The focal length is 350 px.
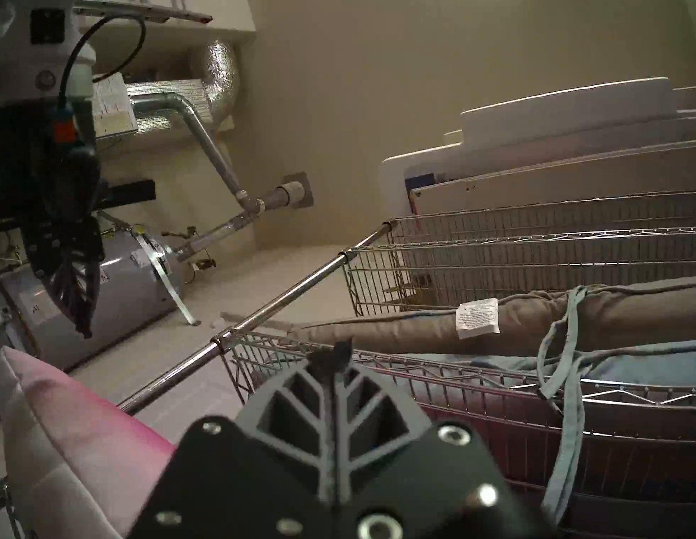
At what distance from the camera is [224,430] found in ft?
0.25

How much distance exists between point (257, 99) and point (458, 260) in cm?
243.5

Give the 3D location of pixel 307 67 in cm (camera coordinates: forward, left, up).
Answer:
(233.8, 28.1, 143.8)

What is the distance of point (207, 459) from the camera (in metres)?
0.07

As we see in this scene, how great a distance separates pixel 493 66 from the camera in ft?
5.73

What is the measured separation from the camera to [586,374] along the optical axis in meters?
0.30

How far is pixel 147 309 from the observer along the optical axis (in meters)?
2.04

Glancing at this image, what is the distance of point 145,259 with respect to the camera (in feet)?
6.53

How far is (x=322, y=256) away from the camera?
2.67 m

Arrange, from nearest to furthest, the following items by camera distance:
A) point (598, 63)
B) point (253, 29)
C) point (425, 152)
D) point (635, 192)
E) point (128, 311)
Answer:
point (635, 192), point (425, 152), point (598, 63), point (128, 311), point (253, 29)

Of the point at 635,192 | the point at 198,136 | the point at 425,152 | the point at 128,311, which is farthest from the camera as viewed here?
the point at 198,136

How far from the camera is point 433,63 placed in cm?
190.0

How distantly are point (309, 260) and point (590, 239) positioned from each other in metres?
2.24

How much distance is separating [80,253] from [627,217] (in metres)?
0.92

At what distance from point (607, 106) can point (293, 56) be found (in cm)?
226.1

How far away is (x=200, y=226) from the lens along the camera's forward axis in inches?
112.31

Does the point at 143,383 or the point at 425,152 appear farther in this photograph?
the point at 143,383

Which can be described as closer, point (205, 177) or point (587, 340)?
point (587, 340)

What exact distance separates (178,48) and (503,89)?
220.4 centimetres

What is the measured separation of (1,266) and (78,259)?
208.6 centimetres

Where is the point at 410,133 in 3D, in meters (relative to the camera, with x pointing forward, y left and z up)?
(2.151, -0.403, 0.859)

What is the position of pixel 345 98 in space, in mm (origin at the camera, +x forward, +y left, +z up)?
(2282, 7, 1167)

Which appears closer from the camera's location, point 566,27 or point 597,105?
point 597,105
